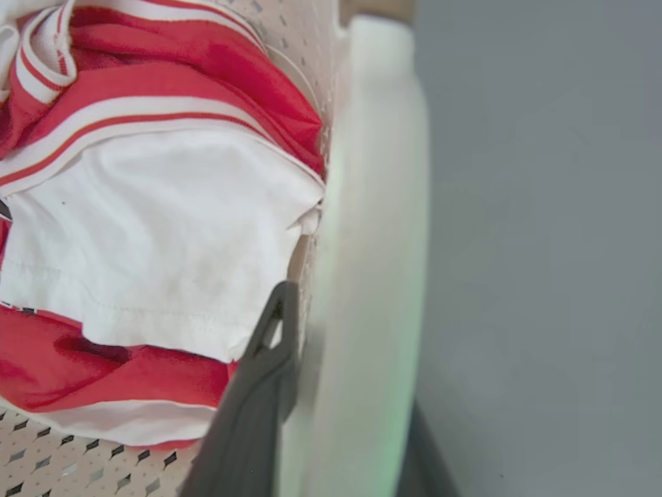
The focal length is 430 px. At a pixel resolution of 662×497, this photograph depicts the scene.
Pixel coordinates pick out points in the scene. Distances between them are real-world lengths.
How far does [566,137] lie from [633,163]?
40mm

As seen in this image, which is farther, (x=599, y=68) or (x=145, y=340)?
(x=599, y=68)

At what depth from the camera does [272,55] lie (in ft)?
0.699

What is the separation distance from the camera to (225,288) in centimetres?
18.4

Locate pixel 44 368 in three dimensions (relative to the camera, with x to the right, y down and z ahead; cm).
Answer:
(-13.6, 5.6, 19.3)

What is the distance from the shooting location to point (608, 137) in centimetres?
24.9

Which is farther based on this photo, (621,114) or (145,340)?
(621,114)

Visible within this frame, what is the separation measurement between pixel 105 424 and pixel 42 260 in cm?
8.0

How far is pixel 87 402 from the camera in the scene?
0.187 metres

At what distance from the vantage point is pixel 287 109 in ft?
0.671

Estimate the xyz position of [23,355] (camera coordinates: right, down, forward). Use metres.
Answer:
(-0.147, 0.051, 0.194)

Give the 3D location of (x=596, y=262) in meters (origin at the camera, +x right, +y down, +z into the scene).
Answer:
(0.149, 0.008, 0.249)

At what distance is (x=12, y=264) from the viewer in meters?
0.187

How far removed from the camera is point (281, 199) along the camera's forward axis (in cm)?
17.6

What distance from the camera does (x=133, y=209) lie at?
18.5cm

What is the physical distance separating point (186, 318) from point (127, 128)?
85 mm

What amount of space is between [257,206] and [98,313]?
8.2cm

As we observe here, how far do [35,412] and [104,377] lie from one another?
4.3cm

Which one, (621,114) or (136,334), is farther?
(621,114)

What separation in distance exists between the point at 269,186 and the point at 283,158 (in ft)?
0.041

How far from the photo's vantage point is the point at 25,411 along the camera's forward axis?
195mm
